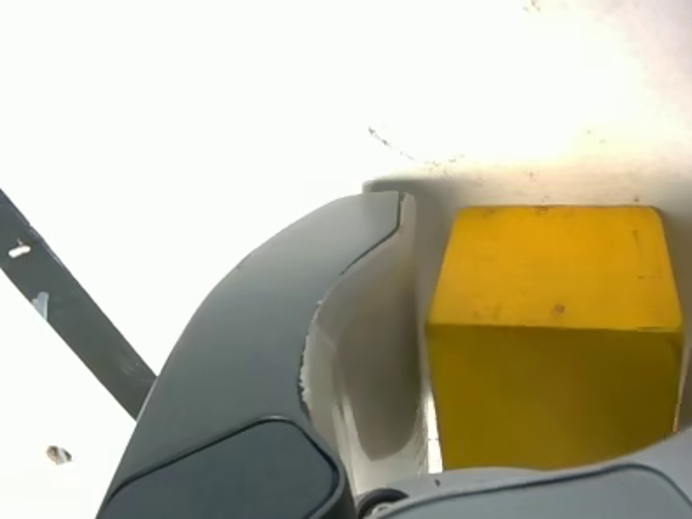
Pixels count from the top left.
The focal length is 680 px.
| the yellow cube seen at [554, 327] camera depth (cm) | 10.3 |
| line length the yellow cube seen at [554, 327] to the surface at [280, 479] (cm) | 5.3 |
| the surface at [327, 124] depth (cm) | 13.9 |
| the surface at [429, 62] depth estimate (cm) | 12.6 |
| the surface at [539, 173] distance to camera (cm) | 13.2 |
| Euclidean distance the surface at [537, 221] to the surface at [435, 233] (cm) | 2.4 |
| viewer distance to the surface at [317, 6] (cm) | 12.7 |
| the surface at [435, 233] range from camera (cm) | 14.6 |
